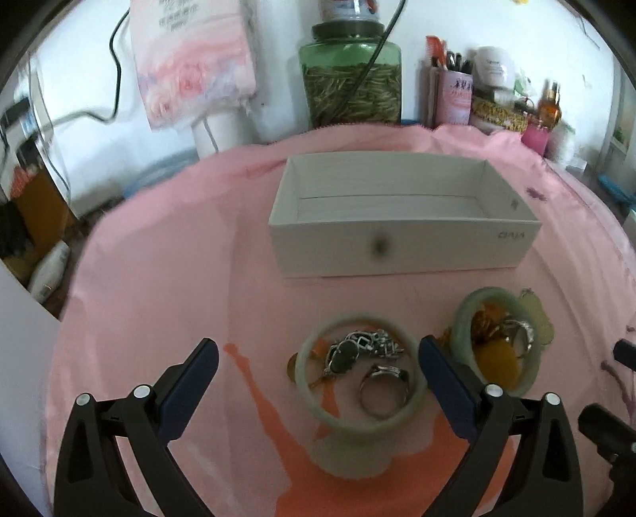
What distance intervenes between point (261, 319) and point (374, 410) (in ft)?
0.28

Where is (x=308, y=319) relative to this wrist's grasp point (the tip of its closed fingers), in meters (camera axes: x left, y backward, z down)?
(0.006, -0.016, -0.005)

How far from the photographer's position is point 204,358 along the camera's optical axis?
93 mm

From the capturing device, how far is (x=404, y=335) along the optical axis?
0.13 m

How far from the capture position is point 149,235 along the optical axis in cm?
21.8

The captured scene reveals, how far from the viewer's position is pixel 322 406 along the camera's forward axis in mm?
113

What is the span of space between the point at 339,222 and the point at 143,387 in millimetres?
118

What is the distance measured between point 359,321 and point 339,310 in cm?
1.5

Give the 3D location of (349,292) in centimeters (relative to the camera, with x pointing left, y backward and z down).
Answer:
(-2.0, -15.5, 1.4)

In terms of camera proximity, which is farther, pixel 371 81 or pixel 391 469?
pixel 371 81

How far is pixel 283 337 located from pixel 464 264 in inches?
5.14

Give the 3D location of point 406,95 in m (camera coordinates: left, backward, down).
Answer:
(-0.136, -0.292, -0.272)

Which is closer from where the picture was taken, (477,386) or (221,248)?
(477,386)

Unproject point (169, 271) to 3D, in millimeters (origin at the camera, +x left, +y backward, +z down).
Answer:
(129, -184, 0)

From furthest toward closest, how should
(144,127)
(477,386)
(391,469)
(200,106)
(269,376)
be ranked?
(144,127) → (200,106) → (269,376) → (391,469) → (477,386)

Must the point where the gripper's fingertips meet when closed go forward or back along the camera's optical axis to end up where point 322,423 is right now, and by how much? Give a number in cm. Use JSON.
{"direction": "back", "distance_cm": 2.4}

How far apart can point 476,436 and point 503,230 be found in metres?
0.13

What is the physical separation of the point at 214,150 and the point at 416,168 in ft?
0.72

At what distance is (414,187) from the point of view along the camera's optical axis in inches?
7.80

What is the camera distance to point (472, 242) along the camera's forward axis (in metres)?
0.13

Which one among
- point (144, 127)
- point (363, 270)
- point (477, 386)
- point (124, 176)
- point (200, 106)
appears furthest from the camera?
point (124, 176)

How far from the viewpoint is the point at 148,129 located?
27.1cm

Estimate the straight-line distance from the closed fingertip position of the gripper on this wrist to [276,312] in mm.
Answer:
34

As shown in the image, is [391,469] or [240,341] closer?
[391,469]

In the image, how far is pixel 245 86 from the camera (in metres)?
0.18

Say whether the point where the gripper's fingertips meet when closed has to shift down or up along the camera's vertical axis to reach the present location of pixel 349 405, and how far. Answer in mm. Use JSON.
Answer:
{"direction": "down", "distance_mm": 34}

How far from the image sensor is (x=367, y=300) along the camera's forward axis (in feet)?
0.49
